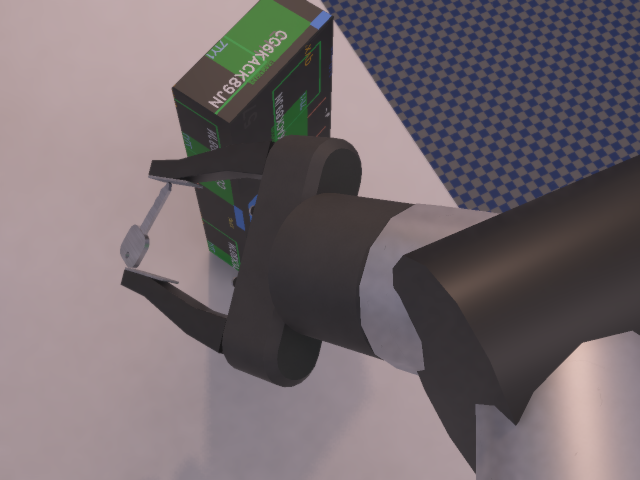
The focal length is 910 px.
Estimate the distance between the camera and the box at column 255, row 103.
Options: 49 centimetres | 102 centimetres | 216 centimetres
49 centimetres

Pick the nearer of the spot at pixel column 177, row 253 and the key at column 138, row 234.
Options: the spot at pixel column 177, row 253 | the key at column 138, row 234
the key at column 138, row 234

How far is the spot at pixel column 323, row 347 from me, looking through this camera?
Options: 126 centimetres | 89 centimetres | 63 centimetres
63 centimetres

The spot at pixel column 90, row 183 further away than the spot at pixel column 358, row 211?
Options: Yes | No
Yes

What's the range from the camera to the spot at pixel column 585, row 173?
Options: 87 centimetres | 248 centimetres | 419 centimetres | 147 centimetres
147 centimetres

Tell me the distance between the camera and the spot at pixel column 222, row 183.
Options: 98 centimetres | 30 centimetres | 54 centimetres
54 centimetres

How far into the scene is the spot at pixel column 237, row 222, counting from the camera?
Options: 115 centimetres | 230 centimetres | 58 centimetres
58 centimetres

